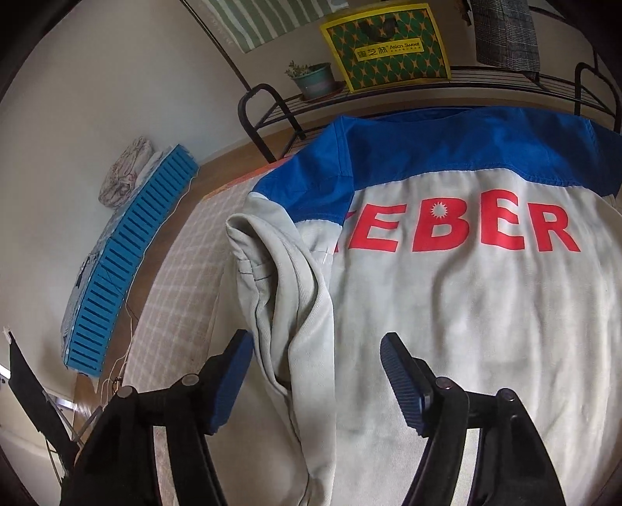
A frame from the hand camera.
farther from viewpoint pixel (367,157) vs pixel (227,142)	pixel (227,142)
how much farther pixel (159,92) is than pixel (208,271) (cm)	72.1
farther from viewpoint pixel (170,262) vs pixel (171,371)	pixel (170,262)
